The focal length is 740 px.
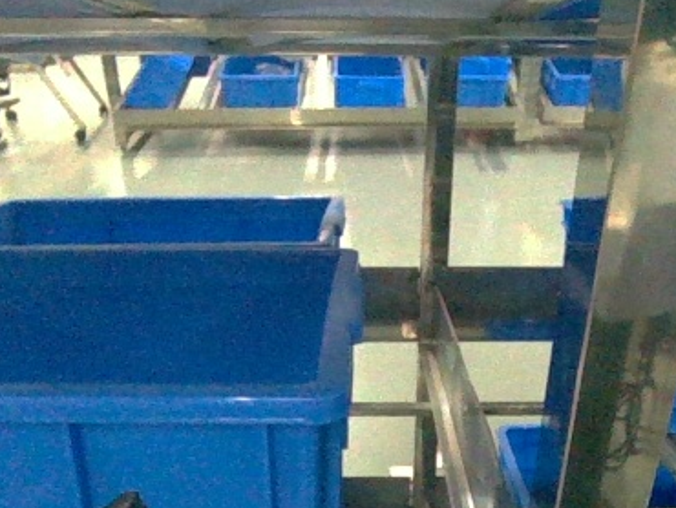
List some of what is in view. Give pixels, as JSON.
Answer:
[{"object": "shelf", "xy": [651, 337]}]

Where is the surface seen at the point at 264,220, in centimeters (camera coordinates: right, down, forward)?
(-9.9, -4.3, 102.2)

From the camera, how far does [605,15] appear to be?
0.239 meters

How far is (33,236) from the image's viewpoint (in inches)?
40.17

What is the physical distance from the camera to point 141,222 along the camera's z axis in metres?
1.015

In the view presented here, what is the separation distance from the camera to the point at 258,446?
1.228 feet

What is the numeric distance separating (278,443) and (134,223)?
69.4 centimetres

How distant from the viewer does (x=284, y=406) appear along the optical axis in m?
0.357

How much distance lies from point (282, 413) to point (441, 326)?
61.5cm

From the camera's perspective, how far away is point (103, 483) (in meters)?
0.392

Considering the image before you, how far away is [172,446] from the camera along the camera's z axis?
0.379 metres

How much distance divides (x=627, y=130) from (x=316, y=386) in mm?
208

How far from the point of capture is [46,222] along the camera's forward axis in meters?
1.017

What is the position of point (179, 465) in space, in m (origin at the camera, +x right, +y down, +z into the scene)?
(-0.082, 0.110, 0.382)
